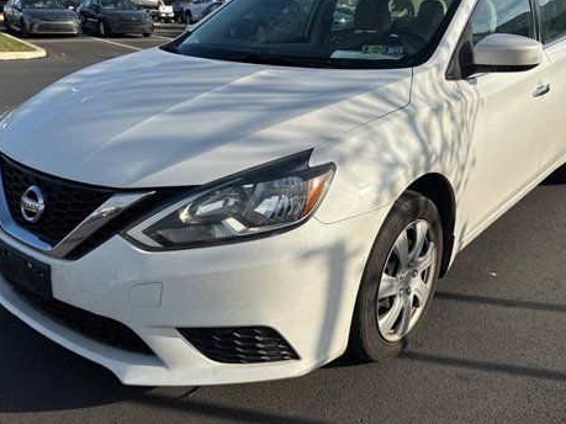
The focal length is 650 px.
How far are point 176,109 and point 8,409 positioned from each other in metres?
1.36

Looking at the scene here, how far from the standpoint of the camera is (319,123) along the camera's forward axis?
7.89 feet

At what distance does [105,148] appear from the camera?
93.4 inches

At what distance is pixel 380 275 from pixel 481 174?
1.04 meters

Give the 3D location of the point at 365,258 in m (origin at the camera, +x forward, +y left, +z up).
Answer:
(2.37, -0.30, -0.17)

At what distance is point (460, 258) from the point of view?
3.95 metres

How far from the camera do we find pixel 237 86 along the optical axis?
9.43ft

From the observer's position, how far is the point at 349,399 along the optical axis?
8.57 feet

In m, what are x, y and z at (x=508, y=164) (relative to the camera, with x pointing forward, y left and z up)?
(3.54, -1.25, 0.26)

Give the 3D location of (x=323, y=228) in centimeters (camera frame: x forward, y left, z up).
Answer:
(220, -14, -6)

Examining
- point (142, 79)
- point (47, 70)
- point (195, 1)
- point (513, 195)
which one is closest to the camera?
point (142, 79)

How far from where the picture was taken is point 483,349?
2981mm

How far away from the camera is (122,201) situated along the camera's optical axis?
7.17 ft

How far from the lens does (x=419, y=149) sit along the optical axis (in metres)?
2.60

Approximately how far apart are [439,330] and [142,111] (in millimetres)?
1736

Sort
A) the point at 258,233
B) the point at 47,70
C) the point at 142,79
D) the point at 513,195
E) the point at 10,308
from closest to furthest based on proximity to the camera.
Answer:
the point at 258,233 < the point at 10,308 < the point at 142,79 < the point at 513,195 < the point at 47,70

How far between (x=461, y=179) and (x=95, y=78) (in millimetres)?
1904

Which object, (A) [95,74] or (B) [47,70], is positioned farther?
(B) [47,70]

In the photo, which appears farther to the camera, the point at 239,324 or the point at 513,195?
the point at 513,195

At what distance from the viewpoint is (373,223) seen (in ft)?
7.74

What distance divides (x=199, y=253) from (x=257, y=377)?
1.71 feet

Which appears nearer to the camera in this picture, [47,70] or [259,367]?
[259,367]

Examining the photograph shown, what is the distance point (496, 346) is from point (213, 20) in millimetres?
2577
